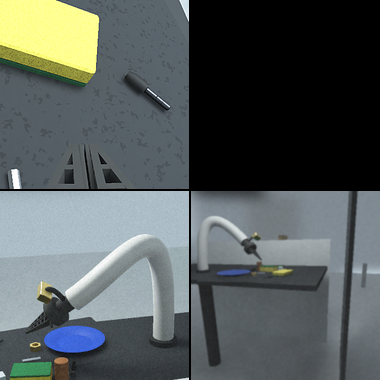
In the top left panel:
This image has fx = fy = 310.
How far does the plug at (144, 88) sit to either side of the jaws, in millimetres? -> 69 to the right
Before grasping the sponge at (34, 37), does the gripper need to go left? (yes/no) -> yes
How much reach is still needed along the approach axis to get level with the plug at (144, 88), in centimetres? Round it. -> 15
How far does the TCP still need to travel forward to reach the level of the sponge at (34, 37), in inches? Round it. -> 5
